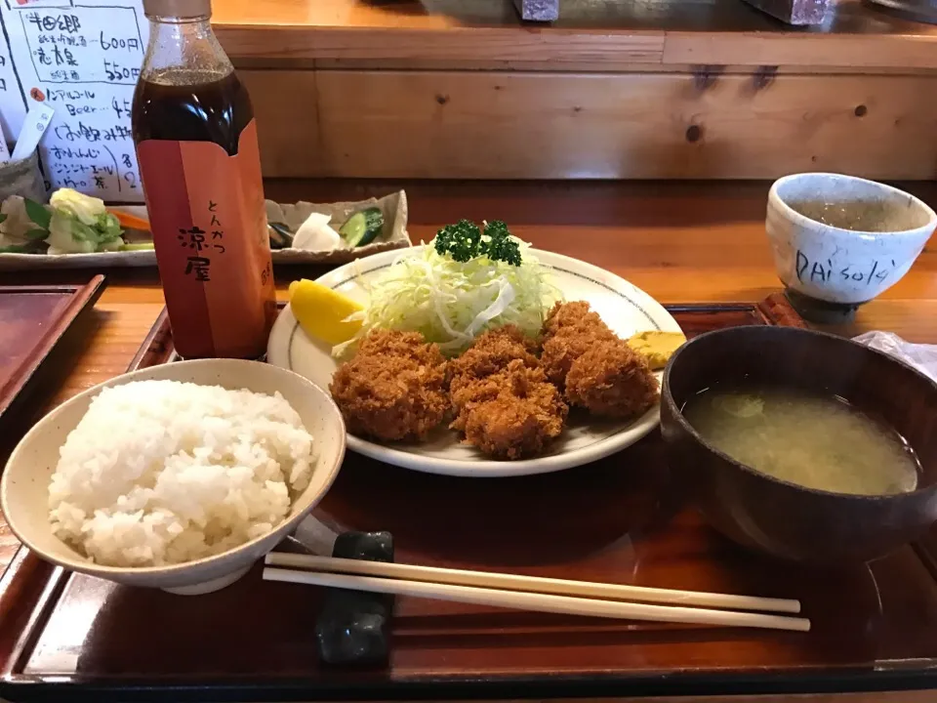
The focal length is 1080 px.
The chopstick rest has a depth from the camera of 455mm.
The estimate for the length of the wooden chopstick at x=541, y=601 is 233mm.
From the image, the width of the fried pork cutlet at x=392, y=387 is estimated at 57mm.
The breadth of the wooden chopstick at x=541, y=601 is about 7mm.
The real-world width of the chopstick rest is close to 30mm.
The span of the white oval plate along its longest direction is 216mm.
